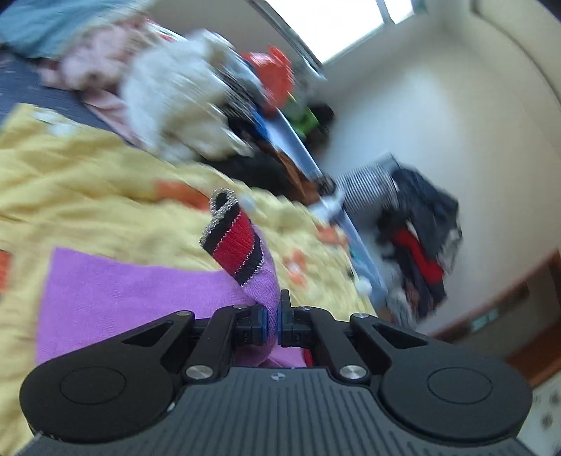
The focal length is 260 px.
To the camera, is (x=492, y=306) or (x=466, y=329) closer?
(x=492, y=306)

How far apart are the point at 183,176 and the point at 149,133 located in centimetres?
12.4

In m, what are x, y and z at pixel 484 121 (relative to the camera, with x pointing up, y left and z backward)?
(1.156, -2.084, -1.826)

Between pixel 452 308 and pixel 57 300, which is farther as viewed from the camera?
pixel 452 308

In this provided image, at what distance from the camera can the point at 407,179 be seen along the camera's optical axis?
2.027m

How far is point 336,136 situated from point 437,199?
1.300 m

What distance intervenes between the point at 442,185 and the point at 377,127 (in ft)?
2.980

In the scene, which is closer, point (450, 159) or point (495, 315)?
point (450, 159)

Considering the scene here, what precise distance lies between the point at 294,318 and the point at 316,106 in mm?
2832

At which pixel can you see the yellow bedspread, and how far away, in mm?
[88,182], 258 mm

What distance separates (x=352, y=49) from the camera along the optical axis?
201.0 centimetres

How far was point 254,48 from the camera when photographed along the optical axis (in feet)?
5.412

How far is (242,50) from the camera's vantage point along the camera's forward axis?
162.7cm

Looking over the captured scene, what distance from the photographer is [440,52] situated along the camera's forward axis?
1.986 m

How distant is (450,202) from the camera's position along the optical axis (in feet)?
6.387

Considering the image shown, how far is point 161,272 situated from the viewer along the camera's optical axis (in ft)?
0.961

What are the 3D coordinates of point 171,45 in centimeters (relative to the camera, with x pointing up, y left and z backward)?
(37.0, 20.4, -37.7)

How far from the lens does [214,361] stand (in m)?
0.064
